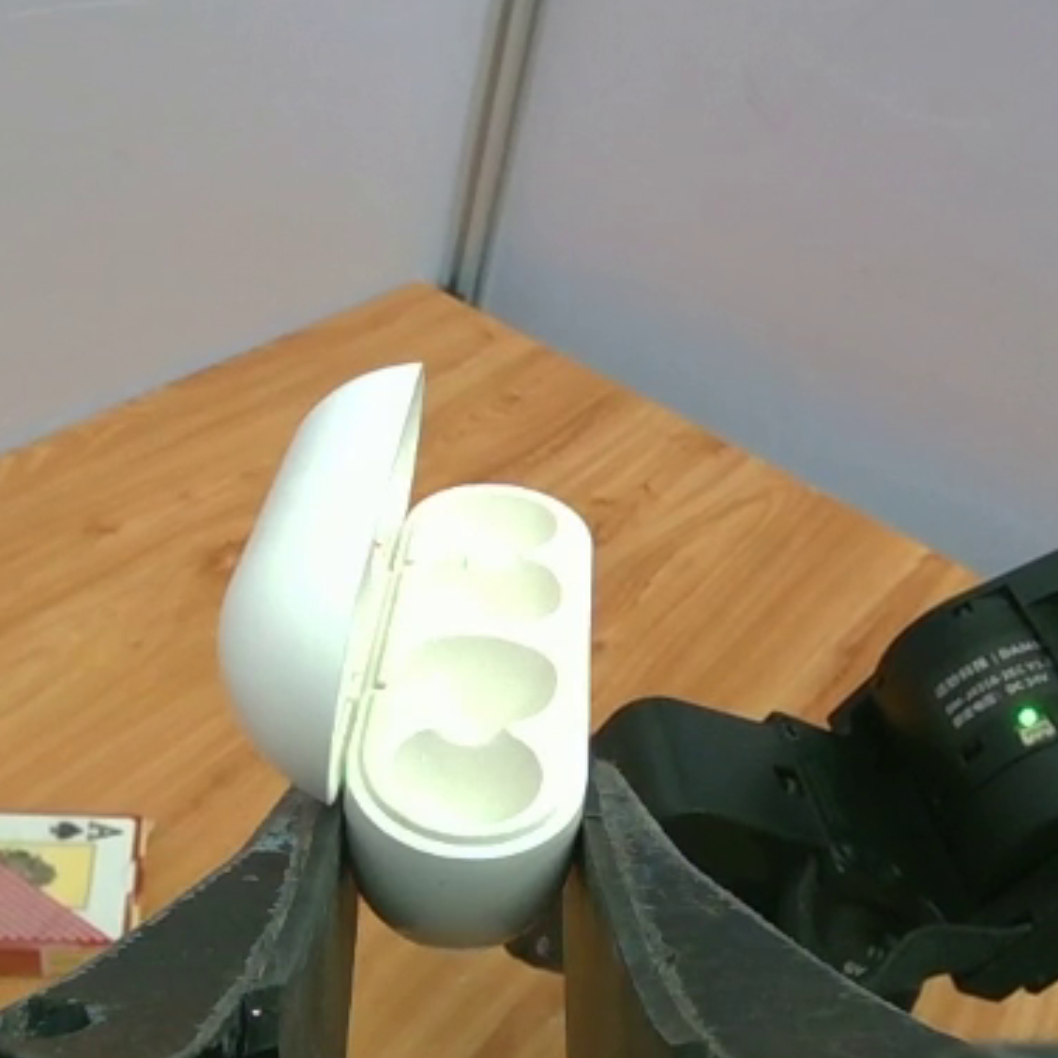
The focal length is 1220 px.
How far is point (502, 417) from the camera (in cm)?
84.1
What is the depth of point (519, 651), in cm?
12.5
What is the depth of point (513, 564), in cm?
13.5
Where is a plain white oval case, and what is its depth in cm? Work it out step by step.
Pixel: (400, 642)
Endpoints: (405, 367), (405, 935)
Size in pixels = 935 − 367 = 568 px
True size ≈ 6.1 cm
Depth = focal length × true size / size in pixels = 1220 × 6.1 / 568 = 13.1 cm
